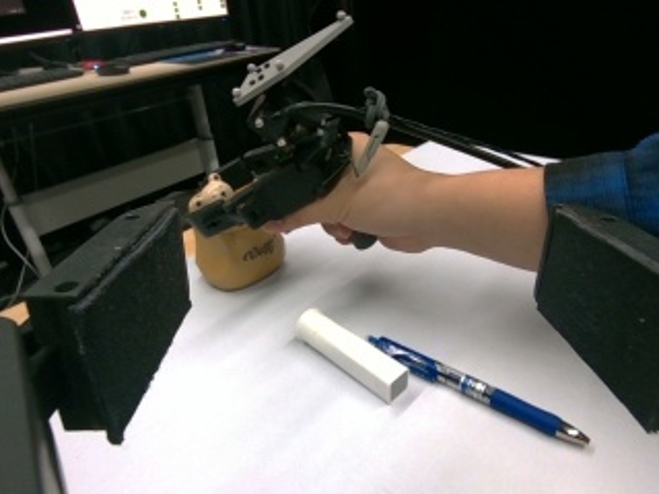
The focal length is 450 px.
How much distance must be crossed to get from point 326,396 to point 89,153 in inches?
78.93

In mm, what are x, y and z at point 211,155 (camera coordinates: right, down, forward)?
(-499, -387, 1887)

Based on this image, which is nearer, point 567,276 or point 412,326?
point 567,276

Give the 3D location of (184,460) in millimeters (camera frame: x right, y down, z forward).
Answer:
(-86, 126, 263)

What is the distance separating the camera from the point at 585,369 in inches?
11.58

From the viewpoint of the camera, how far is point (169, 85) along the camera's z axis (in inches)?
47.52

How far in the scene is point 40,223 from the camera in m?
1.565

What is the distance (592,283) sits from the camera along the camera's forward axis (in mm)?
89

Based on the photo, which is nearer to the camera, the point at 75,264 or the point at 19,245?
the point at 75,264

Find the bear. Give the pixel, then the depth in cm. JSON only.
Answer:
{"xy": [235, 256], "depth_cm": 39.4}

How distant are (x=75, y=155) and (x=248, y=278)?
1.837m

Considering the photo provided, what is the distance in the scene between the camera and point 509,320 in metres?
0.343

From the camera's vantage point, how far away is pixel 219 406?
0.974 ft

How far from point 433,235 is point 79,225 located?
2044mm

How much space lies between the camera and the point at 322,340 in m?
0.318

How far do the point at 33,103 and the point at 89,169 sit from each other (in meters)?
1.052

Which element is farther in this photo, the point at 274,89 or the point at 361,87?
the point at 361,87

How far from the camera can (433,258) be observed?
431 millimetres
